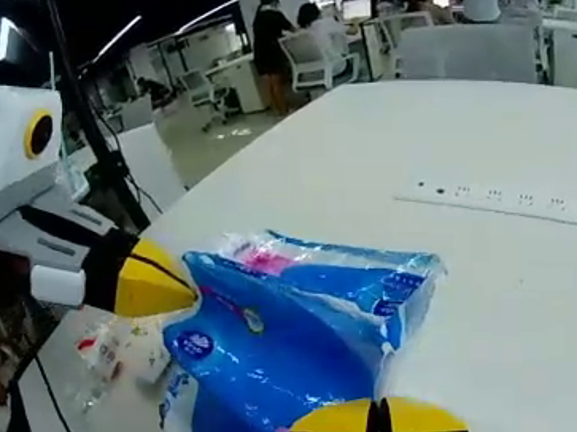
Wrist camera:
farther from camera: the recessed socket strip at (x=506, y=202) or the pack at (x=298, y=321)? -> the recessed socket strip
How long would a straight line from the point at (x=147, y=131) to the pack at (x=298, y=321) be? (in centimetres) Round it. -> 211 cm
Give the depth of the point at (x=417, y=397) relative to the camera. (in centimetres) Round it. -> 21 cm
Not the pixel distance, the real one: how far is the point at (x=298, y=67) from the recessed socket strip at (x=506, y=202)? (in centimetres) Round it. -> 286 cm
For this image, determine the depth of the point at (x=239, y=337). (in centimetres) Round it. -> 16 cm
